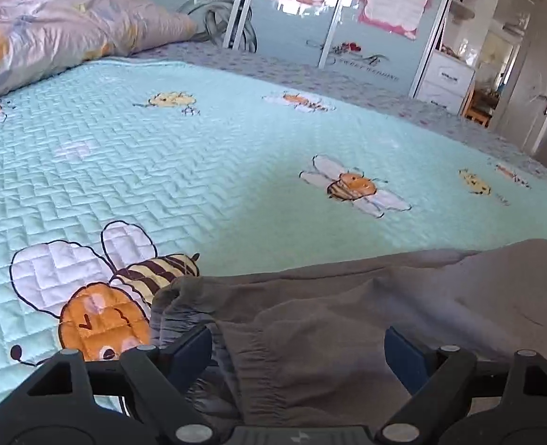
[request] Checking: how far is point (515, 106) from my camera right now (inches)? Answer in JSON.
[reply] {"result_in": 102.1}
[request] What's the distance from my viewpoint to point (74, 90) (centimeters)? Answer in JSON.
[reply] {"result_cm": 53.0}
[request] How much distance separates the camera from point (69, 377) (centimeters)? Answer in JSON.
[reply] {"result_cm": 7.6}
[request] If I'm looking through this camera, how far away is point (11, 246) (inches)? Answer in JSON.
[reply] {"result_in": 7.9}
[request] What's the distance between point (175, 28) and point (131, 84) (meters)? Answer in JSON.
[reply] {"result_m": 0.804}
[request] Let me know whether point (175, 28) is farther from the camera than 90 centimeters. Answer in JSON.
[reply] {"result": true}
